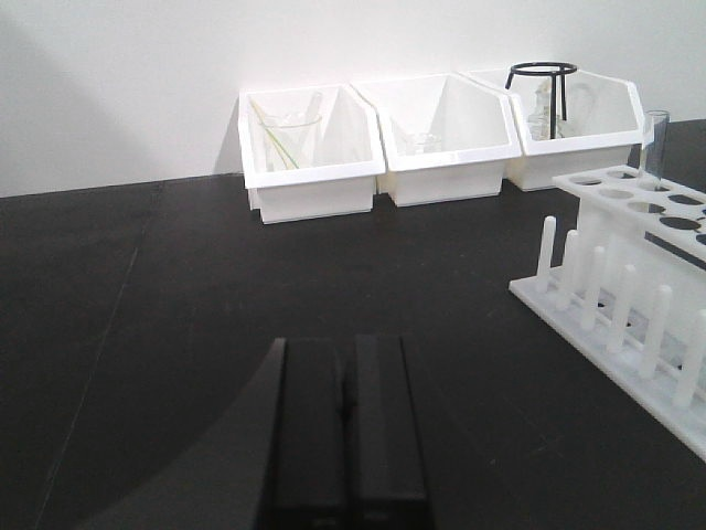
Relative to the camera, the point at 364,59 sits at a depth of 790 mm.
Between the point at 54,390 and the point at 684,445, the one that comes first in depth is the point at 684,445.
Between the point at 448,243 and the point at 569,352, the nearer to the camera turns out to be the point at 569,352.
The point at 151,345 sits 439 mm from the camera.
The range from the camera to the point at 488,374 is 382 mm.
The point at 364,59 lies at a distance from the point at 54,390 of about 593 mm.
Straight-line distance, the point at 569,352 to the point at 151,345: 321 mm.
